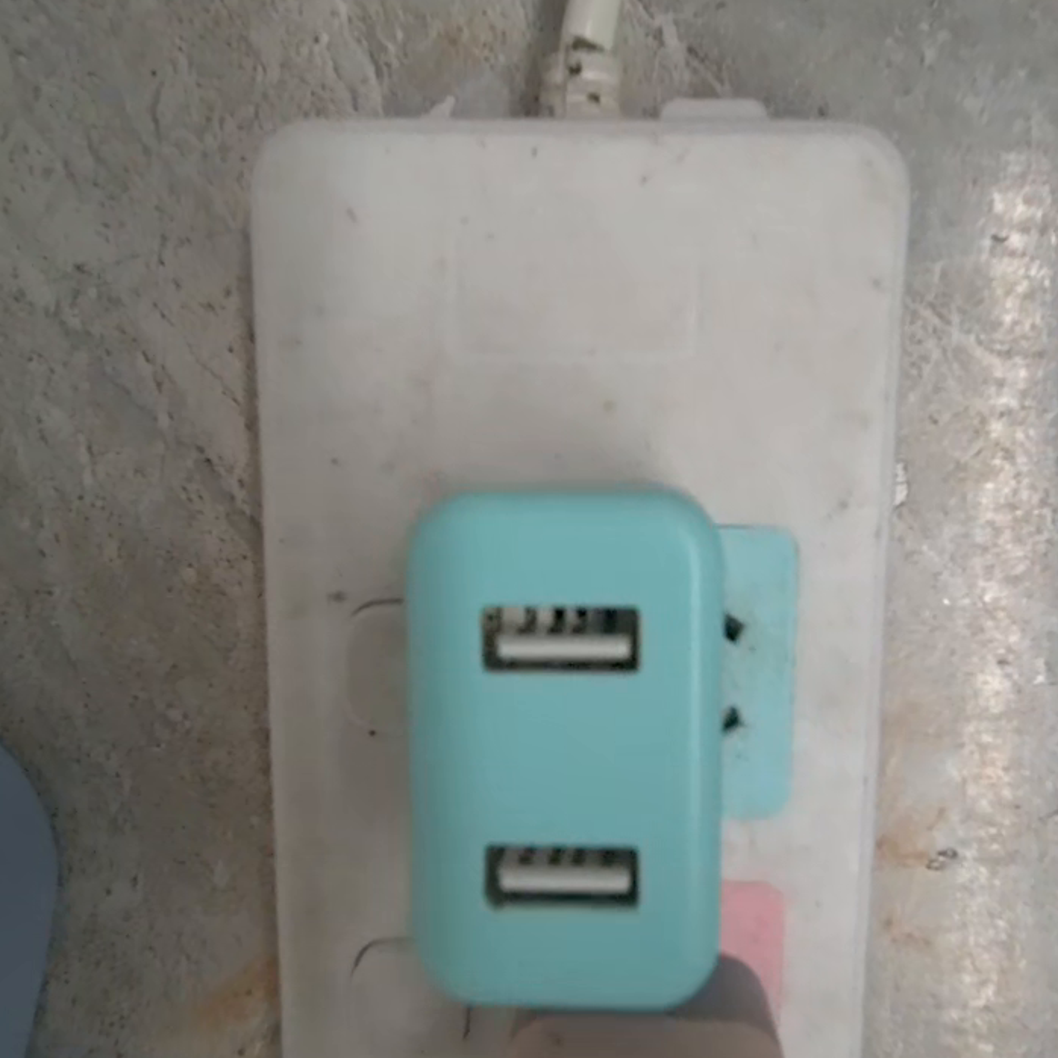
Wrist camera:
Work out whether the blue cube socket or the white power strip is the more distant one. -> That would be the white power strip.
I'm about to grab the blue cube socket. How wide is it? -> Roughly 25 mm.
Give the true size of the blue cube socket along its longest axis. -> 39 mm, roughly.
